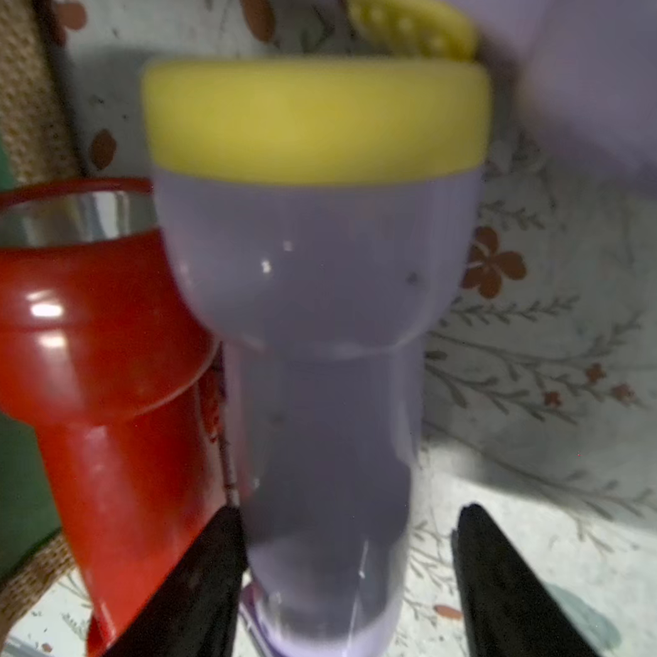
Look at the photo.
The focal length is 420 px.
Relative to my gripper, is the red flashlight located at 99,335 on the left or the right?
left
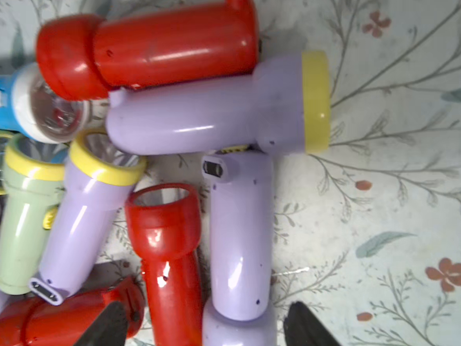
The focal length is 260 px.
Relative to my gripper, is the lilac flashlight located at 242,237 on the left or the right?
right
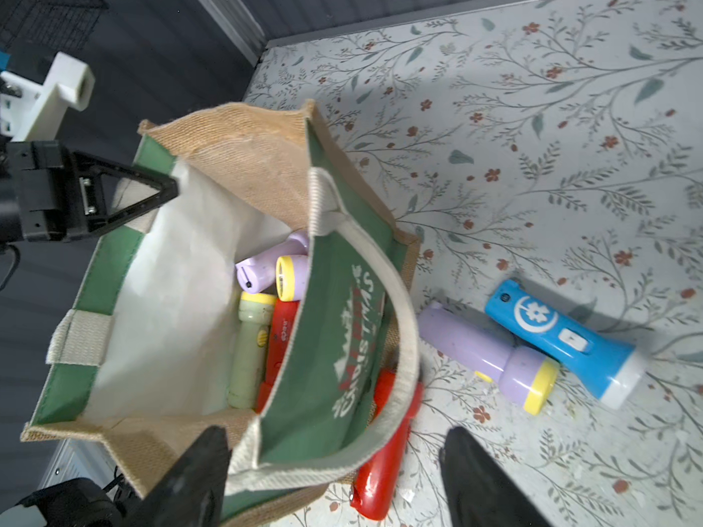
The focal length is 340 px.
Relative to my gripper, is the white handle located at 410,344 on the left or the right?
right
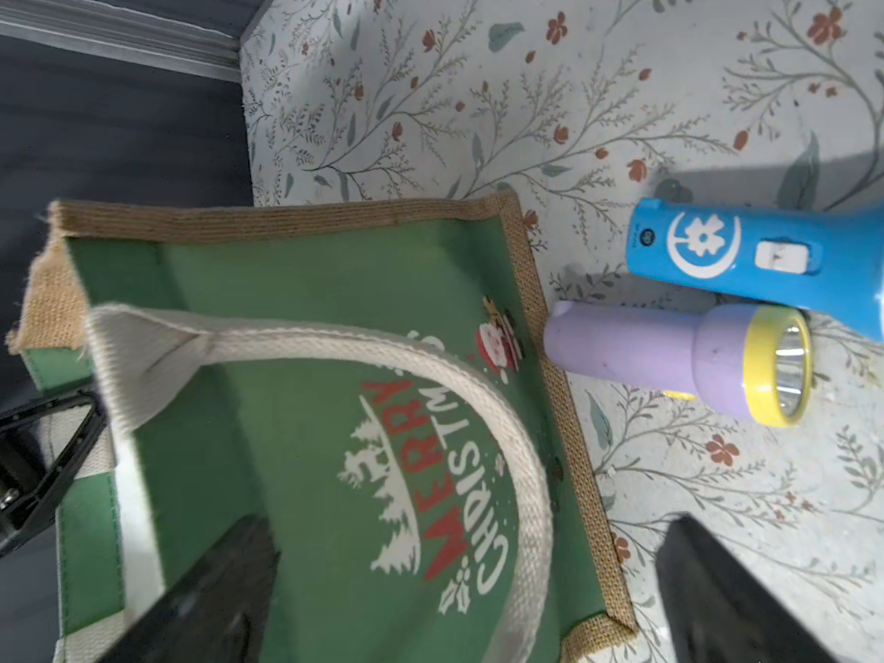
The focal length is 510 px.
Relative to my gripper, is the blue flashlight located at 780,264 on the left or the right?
right
